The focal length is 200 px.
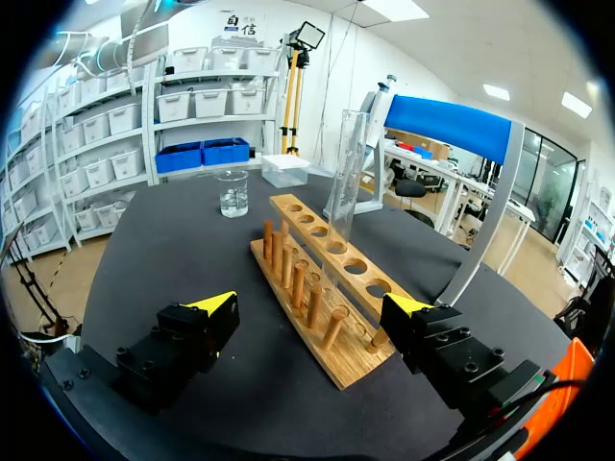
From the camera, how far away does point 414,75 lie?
276.6cm

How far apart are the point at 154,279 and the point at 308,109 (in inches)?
101.11

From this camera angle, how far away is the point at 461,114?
19.4 centimetres

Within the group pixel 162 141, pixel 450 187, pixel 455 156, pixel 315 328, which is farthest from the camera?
pixel 455 156

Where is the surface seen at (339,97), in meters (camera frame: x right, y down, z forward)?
(0.388, -1.748, 2.384)

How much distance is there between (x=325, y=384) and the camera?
14.4 centimetres

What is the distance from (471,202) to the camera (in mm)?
2703

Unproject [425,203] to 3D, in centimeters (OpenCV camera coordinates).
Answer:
(176.2, -32.9, 278.4)

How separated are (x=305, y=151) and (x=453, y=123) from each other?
98.35 inches

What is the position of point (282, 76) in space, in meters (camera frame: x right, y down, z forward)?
(-0.253, -1.313, 1.437)

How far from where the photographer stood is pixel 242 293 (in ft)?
0.77

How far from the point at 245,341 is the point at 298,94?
2124 millimetres

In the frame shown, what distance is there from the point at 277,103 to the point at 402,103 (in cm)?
165.4

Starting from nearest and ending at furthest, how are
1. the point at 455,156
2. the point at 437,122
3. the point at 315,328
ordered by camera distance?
the point at 315,328 < the point at 437,122 < the point at 455,156

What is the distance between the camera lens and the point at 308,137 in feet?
8.13

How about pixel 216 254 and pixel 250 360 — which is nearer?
pixel 250 360

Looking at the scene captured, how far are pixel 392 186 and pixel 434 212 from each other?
87.9 cm

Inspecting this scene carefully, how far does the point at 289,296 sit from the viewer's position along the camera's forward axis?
0.22 meters

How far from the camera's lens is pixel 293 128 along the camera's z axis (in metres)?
1.89

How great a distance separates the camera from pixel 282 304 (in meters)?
0.22

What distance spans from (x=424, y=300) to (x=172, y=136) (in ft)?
7.90

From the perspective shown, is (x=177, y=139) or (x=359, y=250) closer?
(x=359, y=250)

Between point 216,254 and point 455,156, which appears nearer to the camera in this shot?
point 216,254
